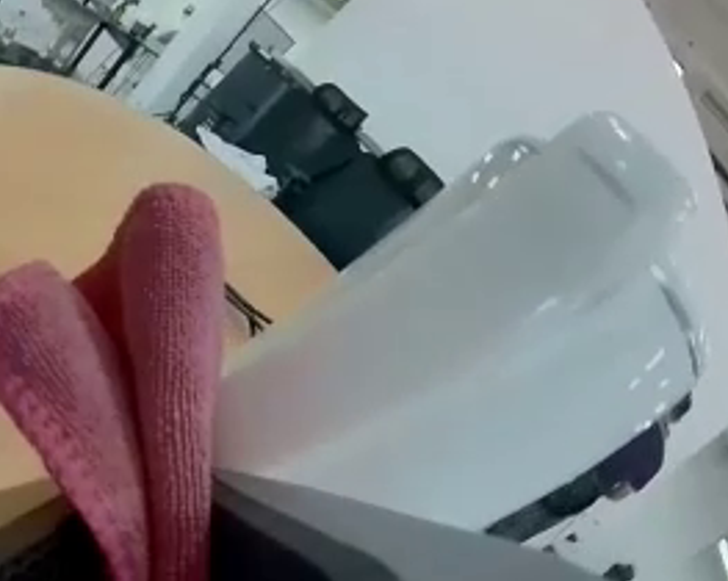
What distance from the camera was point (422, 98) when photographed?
3.11 m

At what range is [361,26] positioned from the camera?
10.323ft

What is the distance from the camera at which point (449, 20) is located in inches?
118.89

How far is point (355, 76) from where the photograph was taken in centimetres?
318.5

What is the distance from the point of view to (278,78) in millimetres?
2448

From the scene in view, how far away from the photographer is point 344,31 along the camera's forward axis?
10.431 feet

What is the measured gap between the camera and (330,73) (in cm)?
322.3

